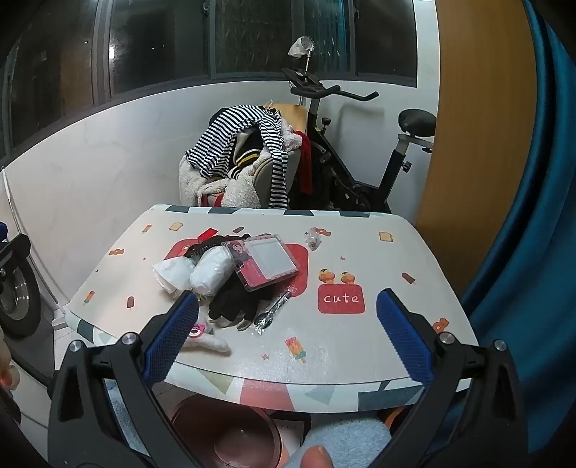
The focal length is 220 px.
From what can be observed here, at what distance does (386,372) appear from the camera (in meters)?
0.283

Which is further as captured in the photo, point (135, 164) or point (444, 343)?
point (135, 164)

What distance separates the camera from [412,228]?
0.635m

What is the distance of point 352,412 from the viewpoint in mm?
245

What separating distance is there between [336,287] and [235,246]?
0.223 meters

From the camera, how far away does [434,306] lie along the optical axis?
378mm

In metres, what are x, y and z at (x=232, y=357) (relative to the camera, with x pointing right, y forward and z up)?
(-0.094, 0.322, -0.214)

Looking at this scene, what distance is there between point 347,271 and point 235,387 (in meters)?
0.341

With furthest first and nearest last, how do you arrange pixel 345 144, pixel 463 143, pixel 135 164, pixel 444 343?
pixel 345 144 > pixel 135 164 > pixel 463 143 > pixel 444 343

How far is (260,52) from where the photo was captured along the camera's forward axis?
131.2 centimetres

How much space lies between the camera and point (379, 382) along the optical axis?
10.62 inches

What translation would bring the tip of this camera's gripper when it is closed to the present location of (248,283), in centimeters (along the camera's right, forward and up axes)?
(-7.0, 24.3, -5.5)

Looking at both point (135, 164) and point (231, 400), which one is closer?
point (231, 400)

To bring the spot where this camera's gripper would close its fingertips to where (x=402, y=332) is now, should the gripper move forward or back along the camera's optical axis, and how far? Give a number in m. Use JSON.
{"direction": "back", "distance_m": 0.048}

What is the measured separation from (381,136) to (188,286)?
4.170 feet

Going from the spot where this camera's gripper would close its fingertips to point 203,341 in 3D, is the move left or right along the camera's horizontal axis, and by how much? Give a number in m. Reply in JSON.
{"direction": "left", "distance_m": 0.141}

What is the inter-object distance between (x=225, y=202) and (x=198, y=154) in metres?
0.334

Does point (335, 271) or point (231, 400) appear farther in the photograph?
point (335, 271)

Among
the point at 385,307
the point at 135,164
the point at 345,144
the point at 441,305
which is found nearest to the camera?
the point at 385,307

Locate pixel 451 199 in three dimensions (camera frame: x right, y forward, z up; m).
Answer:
(0.483, 0.525, 0.093)

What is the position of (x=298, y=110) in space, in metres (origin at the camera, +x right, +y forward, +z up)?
(0.054, 1.038, 0.629)

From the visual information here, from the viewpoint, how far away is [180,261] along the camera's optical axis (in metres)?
0.451

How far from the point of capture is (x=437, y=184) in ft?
1.796

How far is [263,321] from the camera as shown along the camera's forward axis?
385mm

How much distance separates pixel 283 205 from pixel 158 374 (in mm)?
920

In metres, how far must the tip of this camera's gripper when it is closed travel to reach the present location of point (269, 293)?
0.323

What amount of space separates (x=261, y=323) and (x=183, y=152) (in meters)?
1.126
